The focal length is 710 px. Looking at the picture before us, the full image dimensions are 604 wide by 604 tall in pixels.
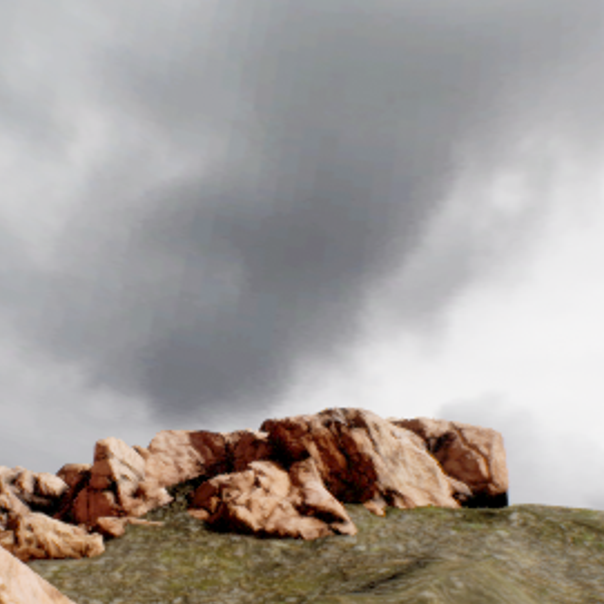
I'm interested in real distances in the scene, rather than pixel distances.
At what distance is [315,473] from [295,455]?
10.4ft

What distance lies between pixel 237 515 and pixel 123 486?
14.3 m

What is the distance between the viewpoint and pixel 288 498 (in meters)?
61.5

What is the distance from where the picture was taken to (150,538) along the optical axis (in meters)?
54.3

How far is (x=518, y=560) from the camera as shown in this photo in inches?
2016

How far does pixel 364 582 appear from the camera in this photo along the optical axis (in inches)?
1531

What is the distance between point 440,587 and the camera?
2903cm

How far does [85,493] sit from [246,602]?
2939 cm

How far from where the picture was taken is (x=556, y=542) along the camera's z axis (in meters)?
59.6

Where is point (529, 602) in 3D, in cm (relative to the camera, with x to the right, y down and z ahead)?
(1105, 1509, 3427)

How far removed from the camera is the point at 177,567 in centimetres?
4755

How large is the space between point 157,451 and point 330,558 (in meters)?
28.4

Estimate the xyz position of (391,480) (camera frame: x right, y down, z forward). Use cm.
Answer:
(838, 1796, 6820)

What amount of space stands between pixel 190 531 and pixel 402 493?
21894 mm

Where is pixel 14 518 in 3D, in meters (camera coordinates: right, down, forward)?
(-24.86, 18.97, 56.79)

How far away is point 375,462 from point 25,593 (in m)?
54.3

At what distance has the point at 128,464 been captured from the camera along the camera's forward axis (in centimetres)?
6791

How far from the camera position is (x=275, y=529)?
5645 cm
